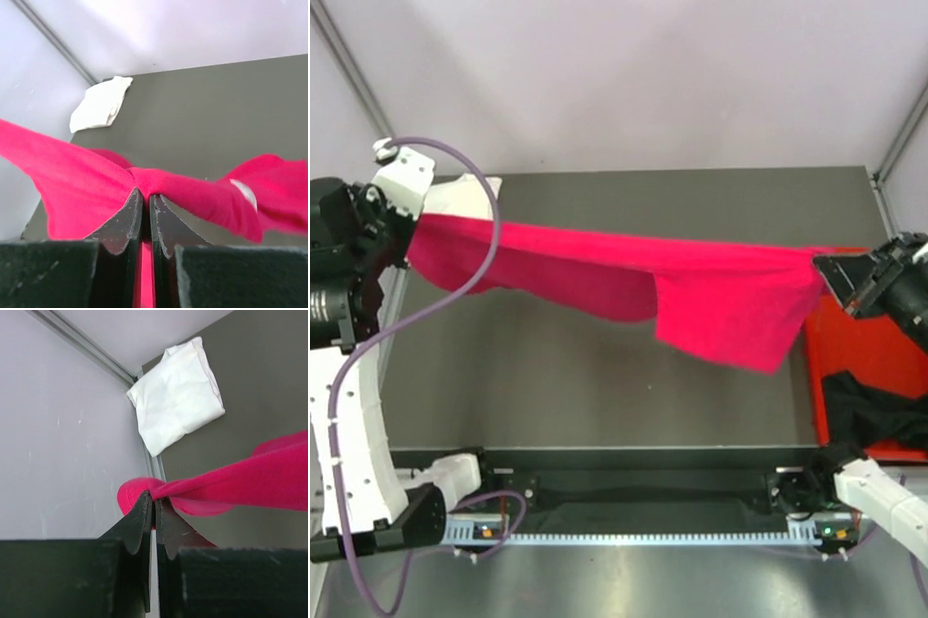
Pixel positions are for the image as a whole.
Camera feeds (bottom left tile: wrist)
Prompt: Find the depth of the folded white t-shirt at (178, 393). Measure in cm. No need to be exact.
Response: ~60 cm

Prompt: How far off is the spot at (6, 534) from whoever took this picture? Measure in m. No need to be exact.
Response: ~0.33 m

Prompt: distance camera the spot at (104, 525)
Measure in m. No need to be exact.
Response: ~0.49 m

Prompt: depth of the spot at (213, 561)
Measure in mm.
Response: ~32 mm

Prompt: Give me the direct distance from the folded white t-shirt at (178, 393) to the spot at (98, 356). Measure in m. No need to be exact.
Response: ~0.23 m

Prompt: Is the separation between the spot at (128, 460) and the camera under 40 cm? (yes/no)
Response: No

